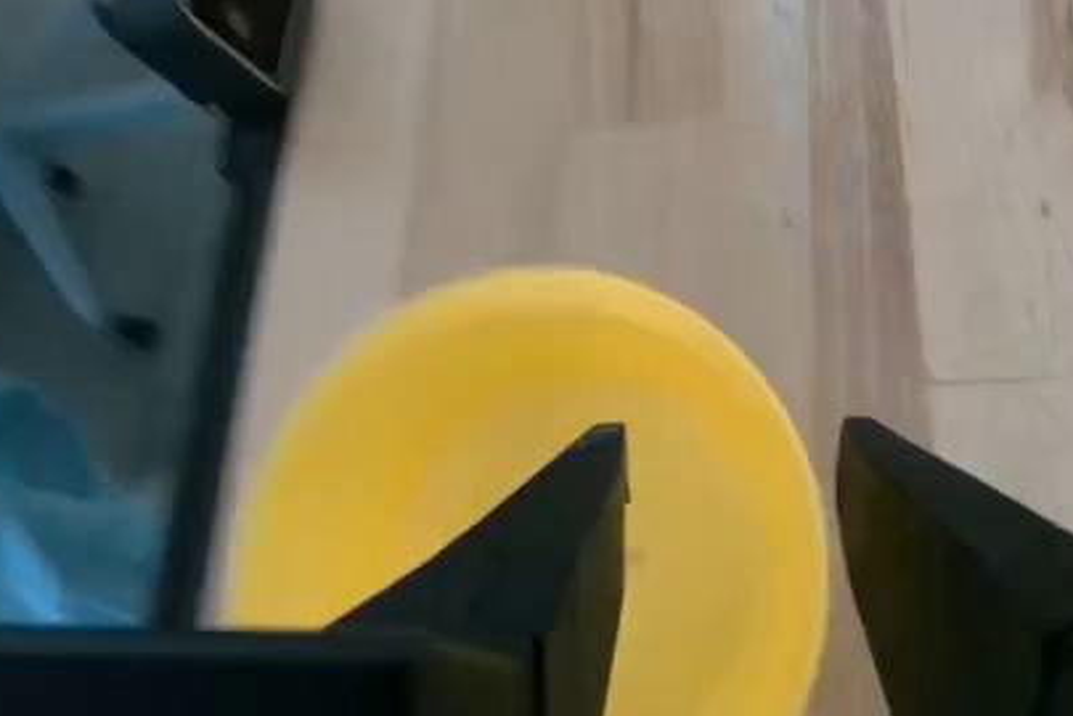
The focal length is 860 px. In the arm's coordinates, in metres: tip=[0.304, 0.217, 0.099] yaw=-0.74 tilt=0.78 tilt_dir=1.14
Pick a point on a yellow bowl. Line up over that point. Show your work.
Yellow bowl: pixel (528, 354)
Going straight down, the gripper lands at: (786, 512)
Offset right in the picture ≈ -0.058 m
Offset up in the picture ≈ 0.039 m
Picture right, in the arm's axes = (cos(yaw), sin(yaw)) = (cos(-0.74), sin(-0.74)) = (0.738, -0.674)
Picture up, in the arm's axes = (-sin(yaw), cos(yaw)) = (0.674, 0.738)
Move = offset right × picture right + offset up × picture up = -0.058 × (0.738, -0.674) + 0.039 × (0.674, 0.738) = (-0.017, 0.068) m
Target = tip + move = (0.304, 0.217) + (-0.017, 0.068) = (0.287, 0.285) m
Length of the move = √((-0.017)² + 0.068²) = 0.070 m
Lined up before moving (within 0.02 m)? 0.070 ≥ 0.02, so no
